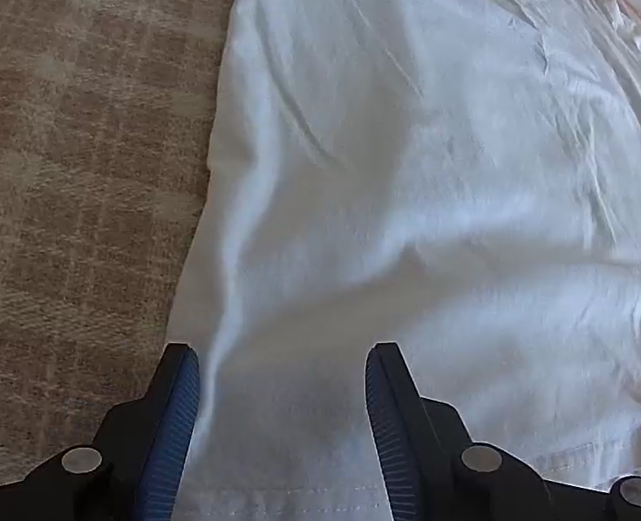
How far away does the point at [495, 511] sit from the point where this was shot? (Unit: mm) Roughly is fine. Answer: 68 mm
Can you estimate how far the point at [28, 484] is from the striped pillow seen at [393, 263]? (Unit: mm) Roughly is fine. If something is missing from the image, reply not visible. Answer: not visible
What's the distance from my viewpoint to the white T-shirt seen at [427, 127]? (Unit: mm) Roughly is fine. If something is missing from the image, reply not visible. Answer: 205 mm
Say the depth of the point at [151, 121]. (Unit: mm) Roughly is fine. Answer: 157 mm
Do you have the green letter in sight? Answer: No
